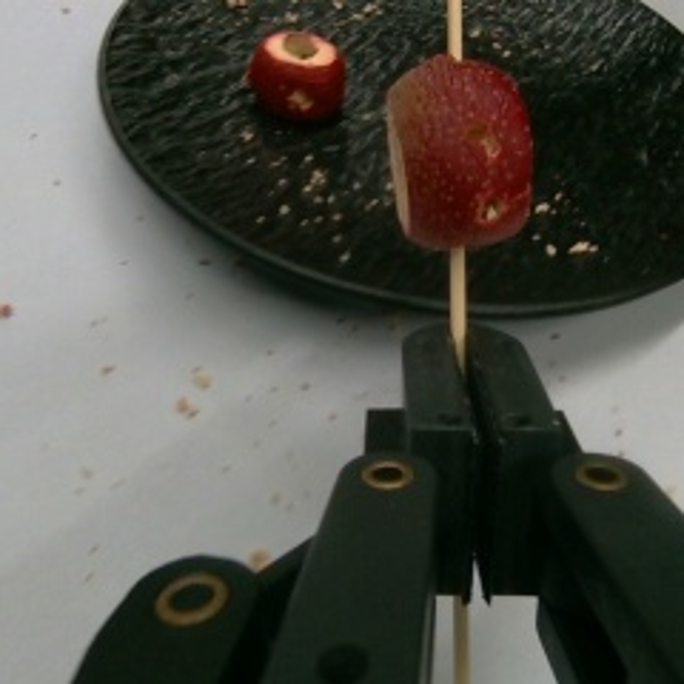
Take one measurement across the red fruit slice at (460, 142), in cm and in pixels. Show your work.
True size ~ 2.6 cm
Opposite edges: (460, 61), (460, 246)
Apparent size = 246 - 61 = 185 px
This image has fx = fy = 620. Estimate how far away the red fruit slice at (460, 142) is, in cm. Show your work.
Depth = focal length * true size / apparent size = 620 * 2.6 / 185 = 8.7 cm
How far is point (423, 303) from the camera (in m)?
0.14
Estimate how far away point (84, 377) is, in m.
0.14
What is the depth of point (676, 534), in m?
0.06
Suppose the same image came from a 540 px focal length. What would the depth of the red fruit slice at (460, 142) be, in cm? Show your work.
Depth = focal length * true size / apparent size = 540 * 2.6 / 185 = 7.6 cm
